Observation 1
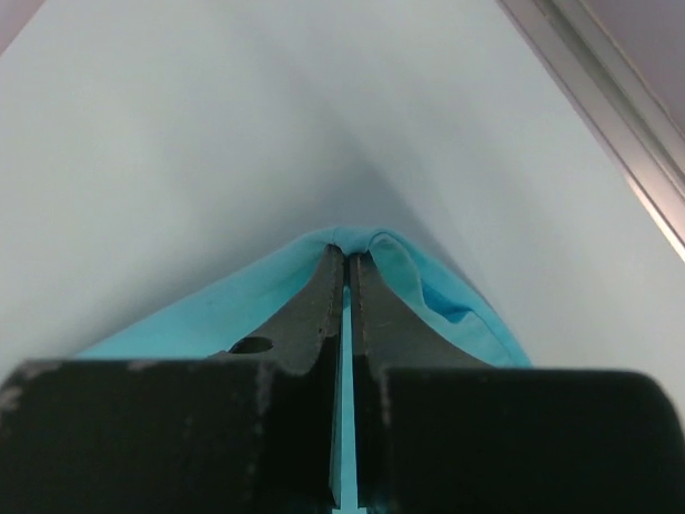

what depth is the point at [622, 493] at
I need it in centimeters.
3.5

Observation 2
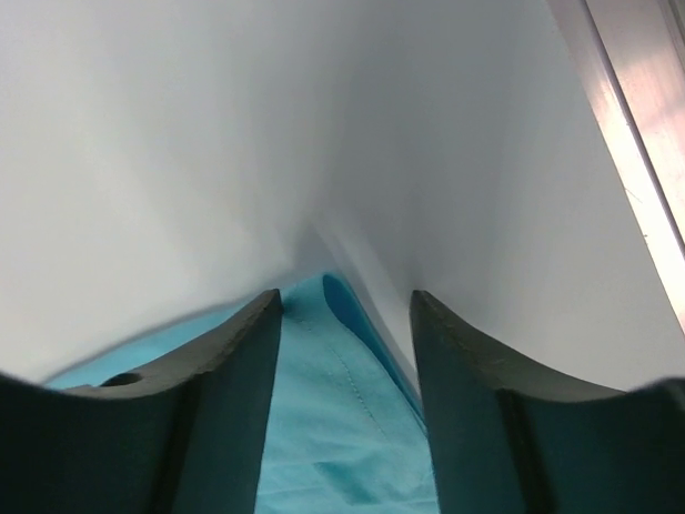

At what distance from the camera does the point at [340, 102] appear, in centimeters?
12.3

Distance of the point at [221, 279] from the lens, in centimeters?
16.1

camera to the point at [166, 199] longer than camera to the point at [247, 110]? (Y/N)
Y

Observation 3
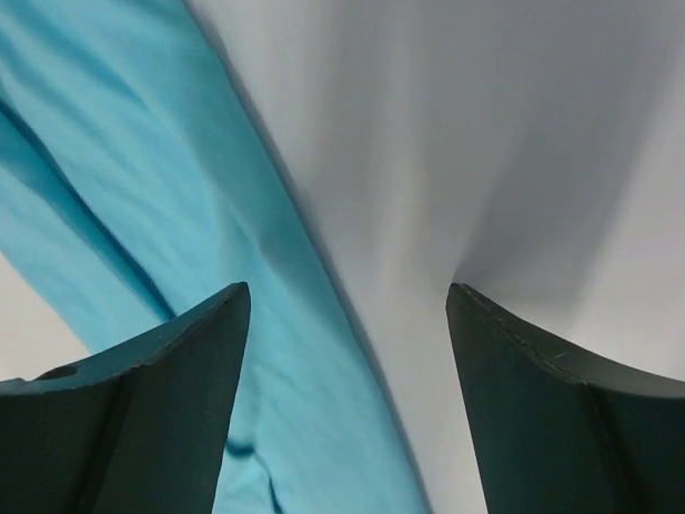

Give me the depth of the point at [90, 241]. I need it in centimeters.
21.4

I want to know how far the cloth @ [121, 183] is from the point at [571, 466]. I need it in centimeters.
18.8

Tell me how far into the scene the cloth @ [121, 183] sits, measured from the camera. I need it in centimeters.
18.6

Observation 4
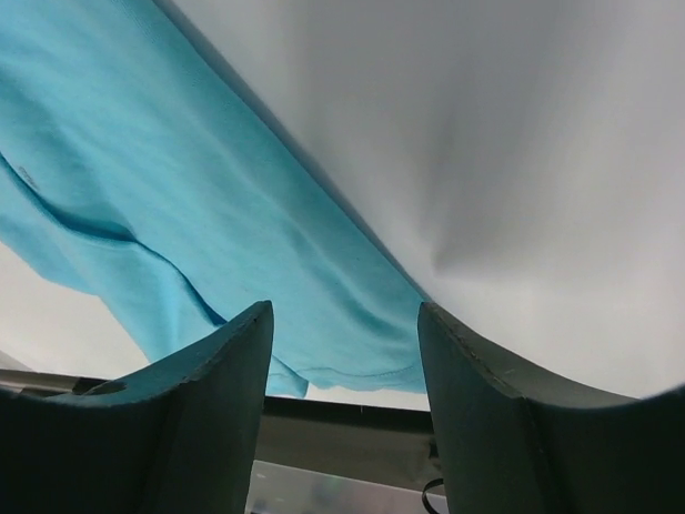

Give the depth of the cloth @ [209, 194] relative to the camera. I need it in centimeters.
16.0

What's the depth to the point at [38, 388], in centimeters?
49.7

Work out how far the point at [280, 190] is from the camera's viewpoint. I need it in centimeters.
14.8

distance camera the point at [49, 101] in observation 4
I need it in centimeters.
15.2

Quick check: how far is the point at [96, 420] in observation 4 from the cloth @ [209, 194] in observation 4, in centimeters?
11.8

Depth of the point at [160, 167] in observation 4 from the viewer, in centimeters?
15.9

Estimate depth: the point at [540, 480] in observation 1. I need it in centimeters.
3.6

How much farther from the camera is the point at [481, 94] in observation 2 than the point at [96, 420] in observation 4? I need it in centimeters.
6.0

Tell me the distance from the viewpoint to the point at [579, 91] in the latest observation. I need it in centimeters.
9.7

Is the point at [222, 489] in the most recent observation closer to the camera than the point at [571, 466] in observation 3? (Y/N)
N

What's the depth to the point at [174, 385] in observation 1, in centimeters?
3.7

